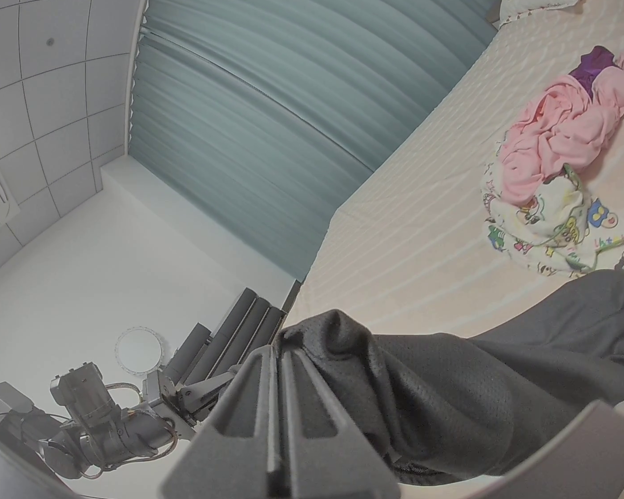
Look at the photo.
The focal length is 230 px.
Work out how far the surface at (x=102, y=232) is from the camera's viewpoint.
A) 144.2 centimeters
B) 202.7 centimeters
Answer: B)
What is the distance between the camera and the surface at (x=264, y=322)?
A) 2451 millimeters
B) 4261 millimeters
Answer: A)
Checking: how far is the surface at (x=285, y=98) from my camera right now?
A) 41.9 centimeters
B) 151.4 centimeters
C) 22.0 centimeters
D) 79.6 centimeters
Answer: B)
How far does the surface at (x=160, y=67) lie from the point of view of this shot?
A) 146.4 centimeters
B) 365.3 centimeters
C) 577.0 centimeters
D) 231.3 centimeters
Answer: A)
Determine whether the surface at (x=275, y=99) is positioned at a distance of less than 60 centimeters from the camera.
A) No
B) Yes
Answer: A)
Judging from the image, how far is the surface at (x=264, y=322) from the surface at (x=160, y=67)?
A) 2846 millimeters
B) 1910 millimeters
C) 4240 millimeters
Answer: A)
